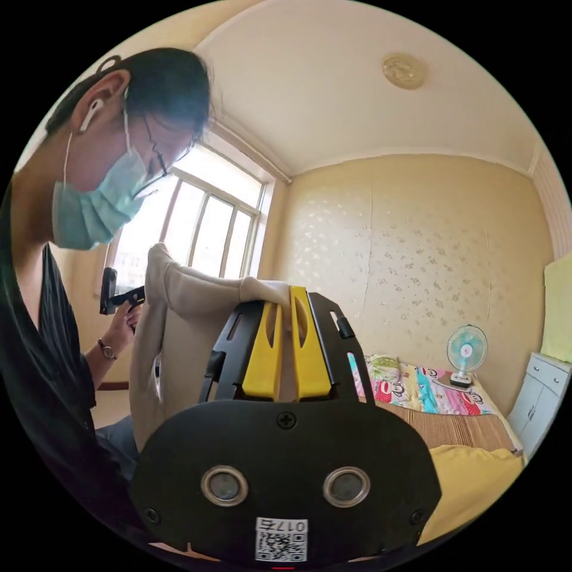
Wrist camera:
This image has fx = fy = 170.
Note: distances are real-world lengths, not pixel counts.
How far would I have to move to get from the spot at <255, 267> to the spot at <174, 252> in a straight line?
128.8 cm

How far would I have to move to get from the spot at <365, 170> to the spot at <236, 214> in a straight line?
214.7 cm

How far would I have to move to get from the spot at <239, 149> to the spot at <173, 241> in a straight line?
166.3 cm

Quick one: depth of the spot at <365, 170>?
196.5 cm

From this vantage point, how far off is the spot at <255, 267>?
269.3 cm

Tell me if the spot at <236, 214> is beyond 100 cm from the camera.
yes

